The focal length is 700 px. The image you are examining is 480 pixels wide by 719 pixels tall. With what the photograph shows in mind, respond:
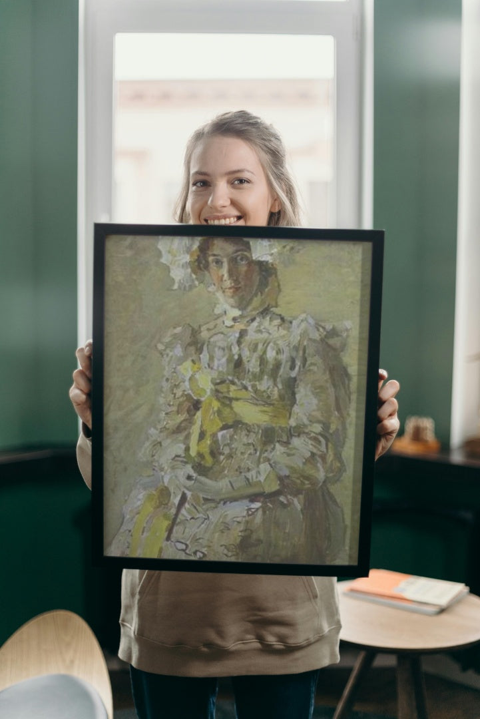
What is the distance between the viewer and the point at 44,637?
1031 millimetres

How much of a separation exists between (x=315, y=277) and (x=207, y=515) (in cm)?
37

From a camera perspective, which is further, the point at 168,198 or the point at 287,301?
the point at 168,198

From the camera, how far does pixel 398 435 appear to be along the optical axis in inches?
107

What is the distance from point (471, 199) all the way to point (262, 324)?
6.34 feet

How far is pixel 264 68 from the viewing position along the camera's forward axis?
2678 millimetres

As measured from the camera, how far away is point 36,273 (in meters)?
2.64

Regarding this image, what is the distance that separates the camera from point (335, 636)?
3.74ft

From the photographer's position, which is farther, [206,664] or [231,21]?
[231,21]

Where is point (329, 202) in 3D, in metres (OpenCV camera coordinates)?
(0.35, -0.61, 2.74)

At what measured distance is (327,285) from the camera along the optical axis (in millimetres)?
984

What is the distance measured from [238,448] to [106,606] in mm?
1827

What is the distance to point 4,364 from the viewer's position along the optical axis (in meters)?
2.55

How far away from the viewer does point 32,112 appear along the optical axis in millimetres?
2590

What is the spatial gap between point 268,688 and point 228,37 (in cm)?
234

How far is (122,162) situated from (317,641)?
6.87 feet

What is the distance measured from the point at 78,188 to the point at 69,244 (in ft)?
0.69

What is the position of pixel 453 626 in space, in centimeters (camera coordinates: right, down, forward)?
(54, 68, 179)

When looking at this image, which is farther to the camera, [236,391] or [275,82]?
[275,82]

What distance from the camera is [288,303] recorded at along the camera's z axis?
99cm

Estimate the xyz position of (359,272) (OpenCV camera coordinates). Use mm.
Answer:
(167, -121, 982)
